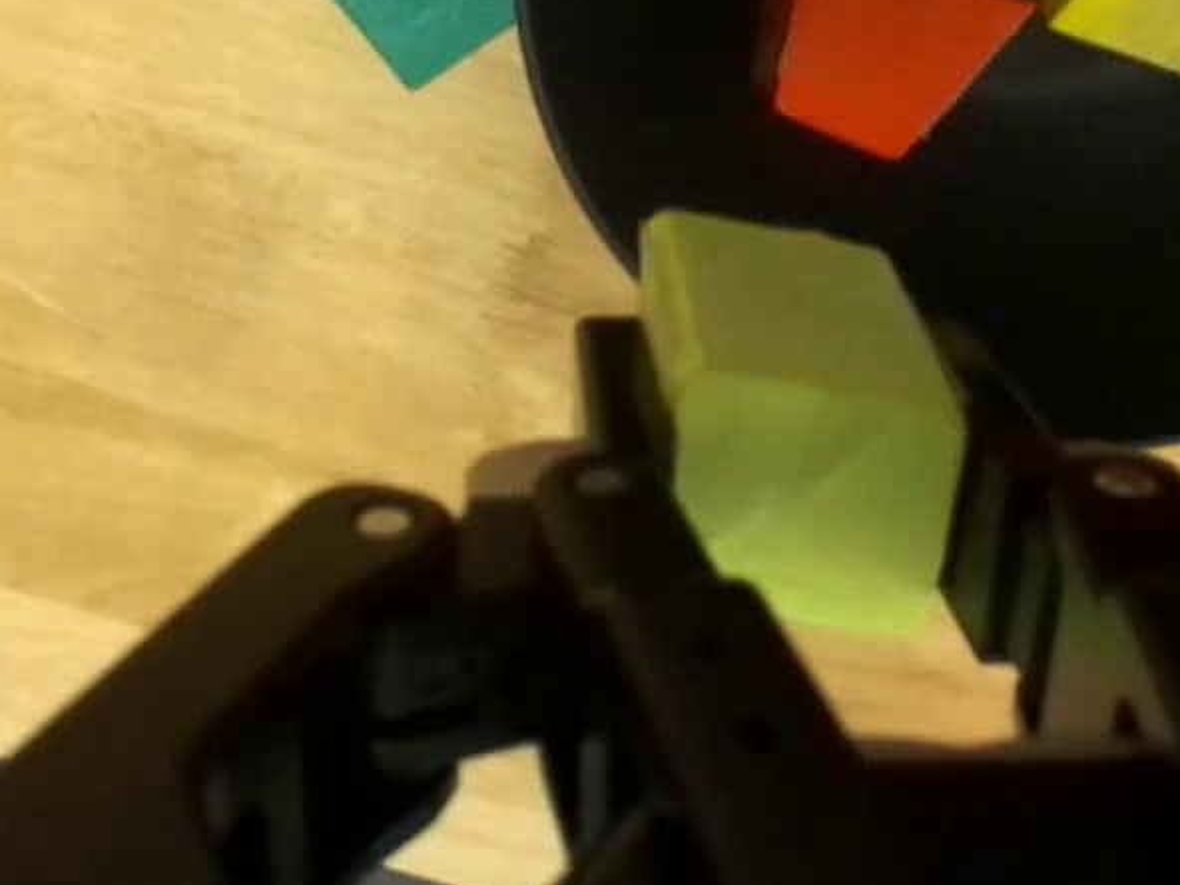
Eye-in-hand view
Before the grasp: does the yellow block at x=806, y=431 fit within a 2 in grip aperture? Reply YES or NO.
Answer:
YES
i need the depth for the yellow block at x=806, y=431
Answer in inches. Number only.
Answer:
5.6
